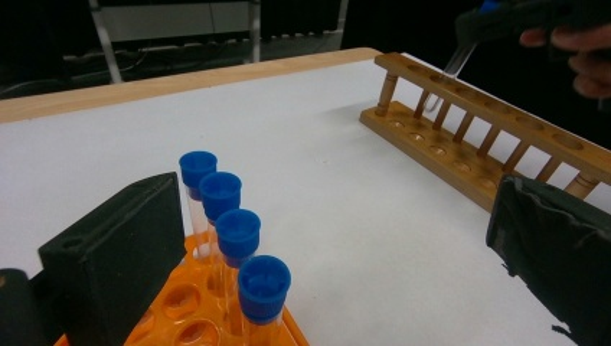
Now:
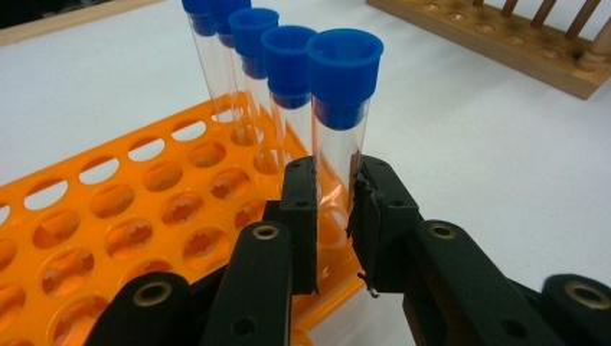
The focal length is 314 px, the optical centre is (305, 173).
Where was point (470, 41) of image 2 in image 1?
[448, 176]
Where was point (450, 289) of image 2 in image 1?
on the gripper
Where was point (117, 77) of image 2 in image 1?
[117, 169]
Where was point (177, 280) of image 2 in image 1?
on the gripper
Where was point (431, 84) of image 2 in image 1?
[409, 217]
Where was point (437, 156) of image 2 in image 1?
[406, 301]
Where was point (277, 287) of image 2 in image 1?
on the gripper
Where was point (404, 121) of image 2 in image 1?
[379, 256]
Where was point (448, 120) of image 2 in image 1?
[421, 260]
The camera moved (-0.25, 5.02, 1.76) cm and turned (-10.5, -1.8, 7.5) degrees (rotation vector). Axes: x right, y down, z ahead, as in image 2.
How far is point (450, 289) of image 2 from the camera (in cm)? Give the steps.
Match in image 1: it moves with the camera, so can't triangulate
Depth ≈ 5.5 cm
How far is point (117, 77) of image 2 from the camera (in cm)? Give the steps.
Match in image 1: (117, 169)
Lens distortion: small
Corrected for the turn = (117, 169) rotated by (10.5, 1.8, -7.5) degrees = (125, 136)
Shift in y = 136 - 77 = 59 px
Pixels from centre = 136 - 173 = -37 px
Depth = (focal length · move down - pixels from centre · move ahead) / shift = (314 · 5.02 - (-37) · 1.76) / 59 = (1576.28 - (-65.12)) / 59 = 1641.4 / 59 = 27.8 cm
